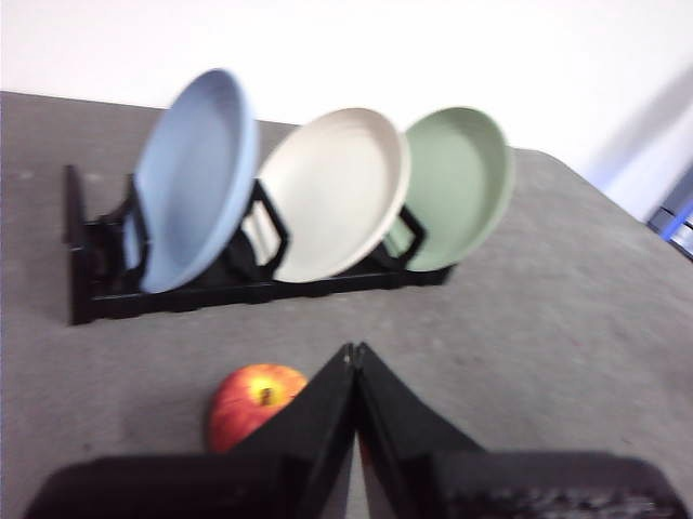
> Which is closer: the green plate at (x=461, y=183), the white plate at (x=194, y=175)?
the white plate
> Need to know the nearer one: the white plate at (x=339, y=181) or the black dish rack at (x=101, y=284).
the black dish rack
